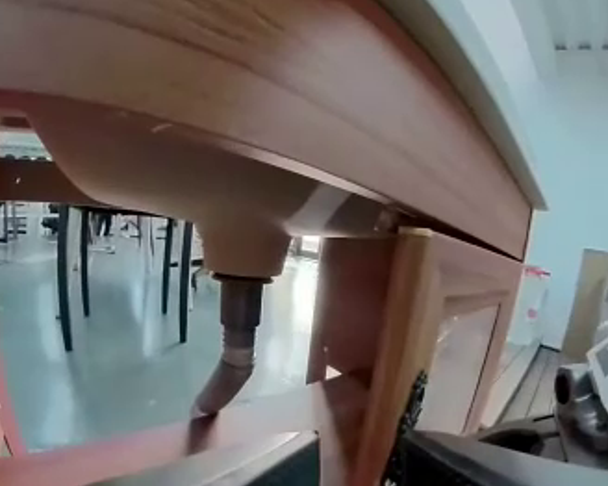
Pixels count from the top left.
For point (303, 147) and the drain pipe near (232, 344), whose distance to the camera is larger? Answer: The drain pipe near (232, 344)
From the camera's point of view, which is nearer: point (419, 169) or point (603, 310)? Answer: Point (419, 169)
Roughly how far is point (575, 249) from the drain pipe near (232, 344) in the actual scene? I need it in inches. Roughly is fine. Answer: 108 in
